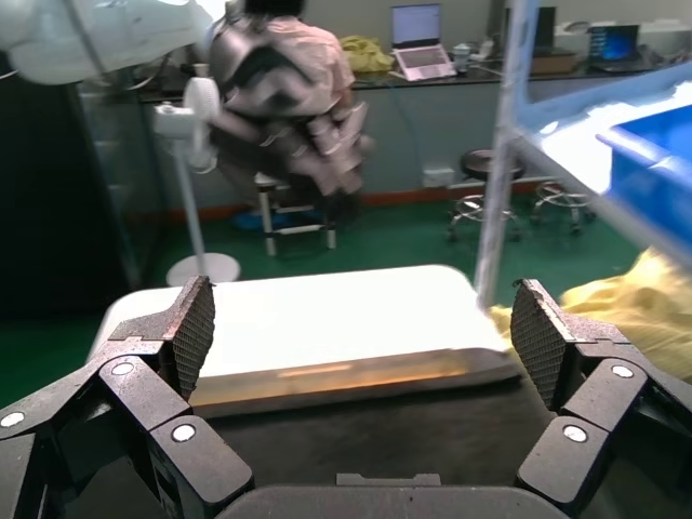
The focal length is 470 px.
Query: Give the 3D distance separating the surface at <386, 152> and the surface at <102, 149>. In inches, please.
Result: 60.9in
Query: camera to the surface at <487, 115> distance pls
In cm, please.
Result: 268.9cm
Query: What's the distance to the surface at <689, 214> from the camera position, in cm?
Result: 34.6cm
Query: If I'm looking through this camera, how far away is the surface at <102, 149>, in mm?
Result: 1688mm
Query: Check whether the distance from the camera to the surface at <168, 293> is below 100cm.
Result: yes
